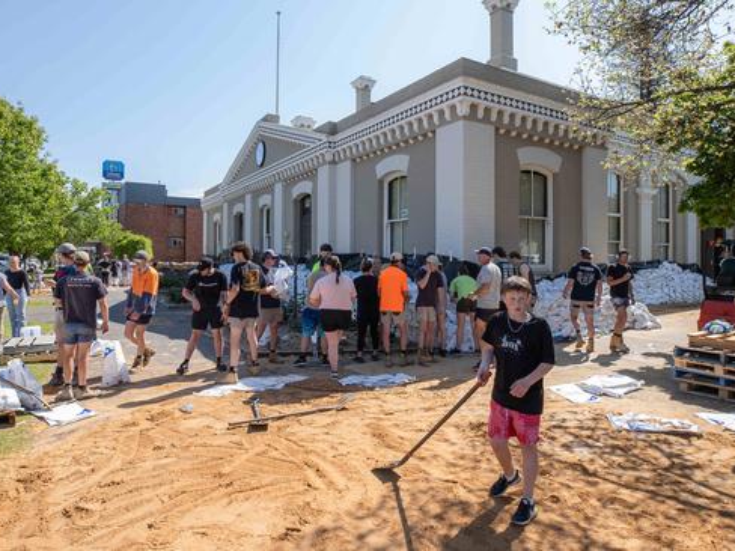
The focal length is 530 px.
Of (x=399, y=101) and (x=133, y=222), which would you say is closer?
(x=399, y=101)

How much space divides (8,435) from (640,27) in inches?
345

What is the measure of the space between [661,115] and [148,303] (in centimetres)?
844

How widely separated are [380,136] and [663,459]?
34.8 ft

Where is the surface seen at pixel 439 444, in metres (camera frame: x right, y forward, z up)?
(0.67, 4.91, -1.57)

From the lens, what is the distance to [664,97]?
7458 mm

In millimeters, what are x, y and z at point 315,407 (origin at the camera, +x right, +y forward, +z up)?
(-600, 6284, -1541)

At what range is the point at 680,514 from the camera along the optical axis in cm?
354

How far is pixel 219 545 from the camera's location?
3.28m

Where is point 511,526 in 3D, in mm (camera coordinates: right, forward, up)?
(937, 3421, -1627)

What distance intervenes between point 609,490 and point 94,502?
3786 millimetres

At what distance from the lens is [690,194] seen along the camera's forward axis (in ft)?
27.1

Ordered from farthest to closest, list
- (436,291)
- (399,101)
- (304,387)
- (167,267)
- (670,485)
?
(167,267)
(399,101)
(436,291)
(304,387)
(670,485)

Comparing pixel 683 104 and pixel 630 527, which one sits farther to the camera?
pixel 683 104

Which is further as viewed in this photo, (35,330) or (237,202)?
(237,202)

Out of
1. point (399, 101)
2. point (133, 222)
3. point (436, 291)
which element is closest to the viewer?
point (436, 291)

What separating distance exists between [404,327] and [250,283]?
279 cm

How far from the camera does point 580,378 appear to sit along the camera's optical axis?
7.39 metres

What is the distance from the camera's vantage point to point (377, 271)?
10018mm

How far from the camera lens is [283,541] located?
10.9ft

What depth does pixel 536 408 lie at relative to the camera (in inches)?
136

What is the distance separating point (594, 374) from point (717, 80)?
456cm

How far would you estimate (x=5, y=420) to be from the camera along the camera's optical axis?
5.76 metres
